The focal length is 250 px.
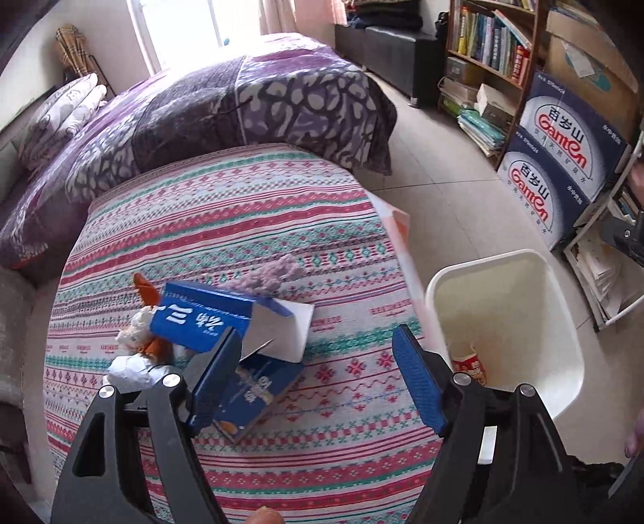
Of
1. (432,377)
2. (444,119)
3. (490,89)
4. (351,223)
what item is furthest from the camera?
(444,119)

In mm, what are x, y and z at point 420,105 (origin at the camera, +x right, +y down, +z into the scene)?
(515, -802, 964)

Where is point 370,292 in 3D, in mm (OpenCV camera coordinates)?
(53, 26, 241)

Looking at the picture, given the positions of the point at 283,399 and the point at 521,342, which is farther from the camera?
the point at 521,342

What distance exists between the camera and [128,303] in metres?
0.256

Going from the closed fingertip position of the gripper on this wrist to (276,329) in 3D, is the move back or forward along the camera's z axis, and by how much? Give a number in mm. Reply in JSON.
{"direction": "forward", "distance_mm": 63}

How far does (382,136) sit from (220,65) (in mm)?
598

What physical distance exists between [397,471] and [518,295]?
1.036ft

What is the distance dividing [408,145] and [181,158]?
76.0cm

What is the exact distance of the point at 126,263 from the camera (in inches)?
11.33

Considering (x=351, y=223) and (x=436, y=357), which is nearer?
(x=436, y=357)

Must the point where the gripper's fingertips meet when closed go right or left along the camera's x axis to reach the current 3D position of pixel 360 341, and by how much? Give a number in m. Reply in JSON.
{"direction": "right", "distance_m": 0.039}

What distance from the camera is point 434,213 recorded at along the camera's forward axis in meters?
0.623

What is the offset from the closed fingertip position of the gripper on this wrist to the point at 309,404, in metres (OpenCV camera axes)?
(-0.007, 0.085, 0.063)

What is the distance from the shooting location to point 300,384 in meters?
0.203

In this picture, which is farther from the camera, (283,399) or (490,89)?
(490,89)

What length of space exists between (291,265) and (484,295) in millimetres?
294

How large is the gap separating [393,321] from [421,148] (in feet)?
2.655

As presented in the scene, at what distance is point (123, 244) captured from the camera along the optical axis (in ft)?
0.989

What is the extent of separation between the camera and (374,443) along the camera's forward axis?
0.552 feet

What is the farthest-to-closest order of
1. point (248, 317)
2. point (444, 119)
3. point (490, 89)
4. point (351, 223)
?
point (444, 119) > point (490, 89) > point (351, 223) > point (248, 317)

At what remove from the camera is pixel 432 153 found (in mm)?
770

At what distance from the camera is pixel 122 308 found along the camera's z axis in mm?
253

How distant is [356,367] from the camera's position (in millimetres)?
206

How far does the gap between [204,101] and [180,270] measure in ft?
1.187

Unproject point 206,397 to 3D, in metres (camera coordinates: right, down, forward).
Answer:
(-0.039, 0.046, 0.073)

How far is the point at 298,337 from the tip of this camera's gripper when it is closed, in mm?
72
